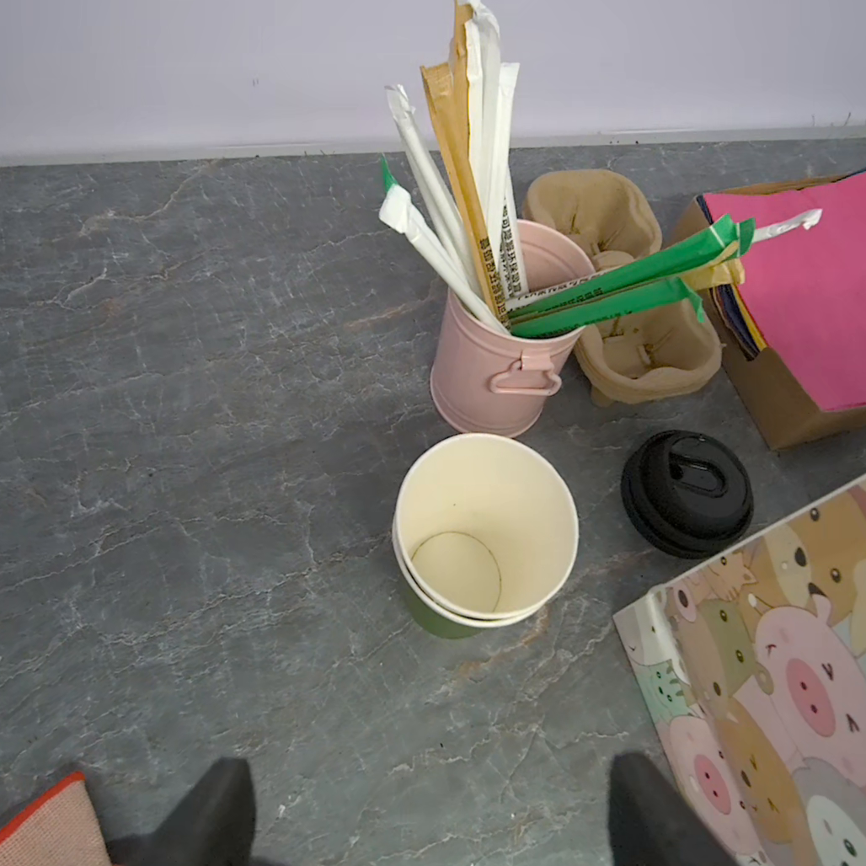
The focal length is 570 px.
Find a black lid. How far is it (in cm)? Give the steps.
Pixel: (686, 493)
Opposite edges: (634, 526), (739, 459)
Size in pixels = √((739 − 634)² + (526 − 459)²) = 125 px
Real size ≈ 8.9 cm
Distance = focal length × real size / size in pixels = 570 × 8.9 / 125 = 40.6 cm
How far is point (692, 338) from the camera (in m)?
0.428
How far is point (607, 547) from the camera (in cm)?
41.0
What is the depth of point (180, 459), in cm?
40.3
